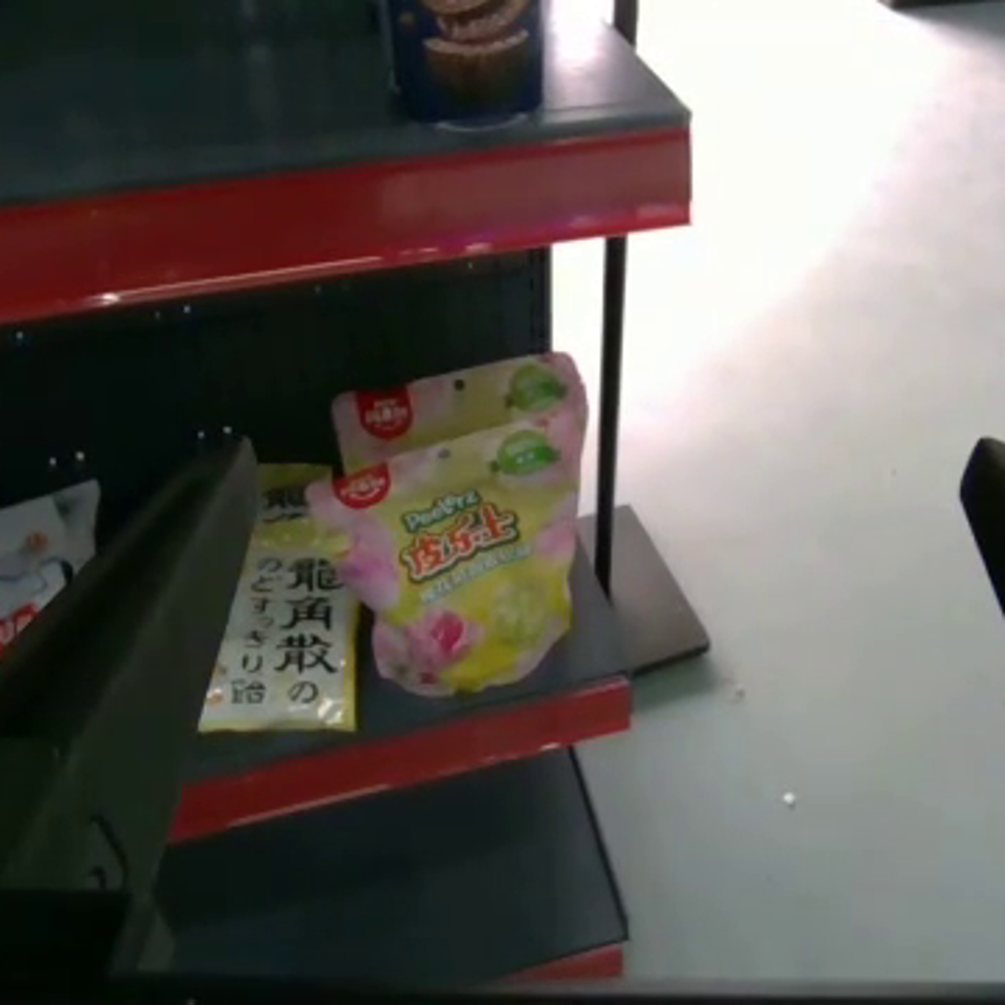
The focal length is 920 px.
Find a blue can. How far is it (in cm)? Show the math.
Location: (467, 43)
Edge pixels: (392, 62), (542, 62)
Apparent span = 542 − 392 = 150 px
Actual span ≈ 6.0 cm
Distance from the camera = focal length × actual span / apparent span = 920 × 6.0 / 150 = 36.8 cm
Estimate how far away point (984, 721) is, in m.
1.316
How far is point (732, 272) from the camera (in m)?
2.111
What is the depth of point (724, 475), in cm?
166.2
